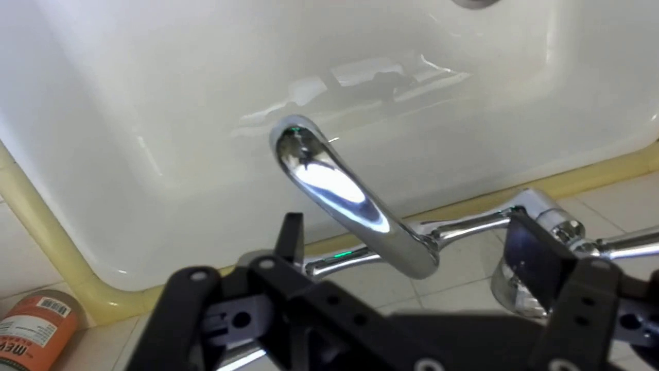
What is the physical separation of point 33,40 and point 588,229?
64.9 centimetres

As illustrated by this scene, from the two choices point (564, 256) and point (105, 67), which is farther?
point (105, 67)

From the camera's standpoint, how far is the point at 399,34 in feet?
1.707

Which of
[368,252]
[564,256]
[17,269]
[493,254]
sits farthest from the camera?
[17,269]

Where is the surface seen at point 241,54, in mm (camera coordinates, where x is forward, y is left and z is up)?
(510, 124, 179)

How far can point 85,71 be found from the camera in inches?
19.38

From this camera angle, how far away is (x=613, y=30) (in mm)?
469

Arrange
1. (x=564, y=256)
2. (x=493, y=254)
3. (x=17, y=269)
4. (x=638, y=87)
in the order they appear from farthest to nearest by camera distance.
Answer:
(x=638, y=87)
(x=17, y=269)
(x=493, y=254)
(x=564, y=256)

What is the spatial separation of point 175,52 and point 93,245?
266 mm

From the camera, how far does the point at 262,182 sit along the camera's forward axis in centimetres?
57.6

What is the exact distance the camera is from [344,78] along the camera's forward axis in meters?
0.537

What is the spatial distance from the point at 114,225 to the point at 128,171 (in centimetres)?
8.7

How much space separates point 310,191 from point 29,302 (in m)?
0.415

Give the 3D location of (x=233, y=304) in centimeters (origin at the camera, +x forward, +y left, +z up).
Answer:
(11.1, 2.9, -3.5)

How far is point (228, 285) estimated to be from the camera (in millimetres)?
112

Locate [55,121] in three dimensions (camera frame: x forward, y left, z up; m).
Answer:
(0.443, 0.325, 0.077)

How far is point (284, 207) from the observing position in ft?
1.753

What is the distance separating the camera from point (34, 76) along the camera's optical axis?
1.402 feet

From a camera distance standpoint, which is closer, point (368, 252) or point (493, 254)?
point (368, 252)

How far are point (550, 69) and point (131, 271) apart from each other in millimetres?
642

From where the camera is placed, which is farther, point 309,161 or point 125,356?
point 125,356

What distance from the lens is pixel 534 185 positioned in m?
0.457

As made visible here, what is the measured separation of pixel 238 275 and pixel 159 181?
0.507 meters
